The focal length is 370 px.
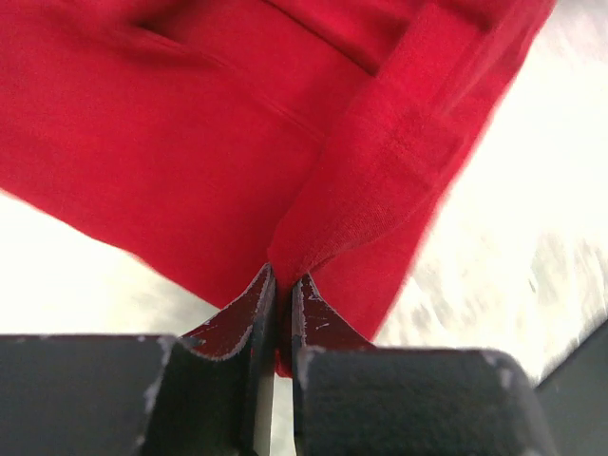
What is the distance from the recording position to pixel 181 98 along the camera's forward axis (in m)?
0.20

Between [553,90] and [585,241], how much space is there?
131mm

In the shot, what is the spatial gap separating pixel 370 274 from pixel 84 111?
0.595ft

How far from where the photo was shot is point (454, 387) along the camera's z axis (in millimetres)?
31

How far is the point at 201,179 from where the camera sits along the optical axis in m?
0.20

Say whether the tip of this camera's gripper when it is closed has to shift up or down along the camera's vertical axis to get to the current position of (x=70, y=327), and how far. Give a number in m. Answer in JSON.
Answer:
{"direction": "down", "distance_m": 0.032}

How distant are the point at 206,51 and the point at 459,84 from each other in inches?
5.95

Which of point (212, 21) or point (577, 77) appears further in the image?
point (577, 77)

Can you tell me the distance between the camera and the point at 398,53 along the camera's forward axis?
0.721ft

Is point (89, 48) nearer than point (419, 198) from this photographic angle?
Yes

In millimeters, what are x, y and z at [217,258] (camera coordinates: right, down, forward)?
(-47, 16, 205)

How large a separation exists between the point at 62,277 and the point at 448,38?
25.2 centimetres

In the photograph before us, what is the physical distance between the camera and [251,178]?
8.27 inches

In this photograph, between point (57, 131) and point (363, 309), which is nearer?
point (57, 131)

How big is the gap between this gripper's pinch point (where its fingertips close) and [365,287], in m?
0.09

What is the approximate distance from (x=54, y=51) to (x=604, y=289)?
43.9cm

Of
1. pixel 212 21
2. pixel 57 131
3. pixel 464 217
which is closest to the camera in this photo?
pixel 57 131

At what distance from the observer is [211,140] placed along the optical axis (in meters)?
0.20

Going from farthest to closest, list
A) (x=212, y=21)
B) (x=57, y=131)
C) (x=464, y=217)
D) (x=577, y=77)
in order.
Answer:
(x=577, y=77)
(x=464, y=217)
(x=212, y=21)
(x=57, y=131)

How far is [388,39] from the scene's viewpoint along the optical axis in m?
0.23

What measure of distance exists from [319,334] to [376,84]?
18.3 cm

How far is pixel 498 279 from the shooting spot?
284 millimetres

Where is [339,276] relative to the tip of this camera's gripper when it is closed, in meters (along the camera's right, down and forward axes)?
(0.028, 0.010, 0.070)

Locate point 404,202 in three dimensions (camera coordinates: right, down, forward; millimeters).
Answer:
(62, -17, 225)

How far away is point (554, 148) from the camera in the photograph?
11.96 inches

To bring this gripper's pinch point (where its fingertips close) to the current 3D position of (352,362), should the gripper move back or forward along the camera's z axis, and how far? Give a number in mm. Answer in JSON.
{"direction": "back", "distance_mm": 117}

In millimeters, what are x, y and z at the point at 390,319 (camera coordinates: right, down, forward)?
(60, 61, 252)
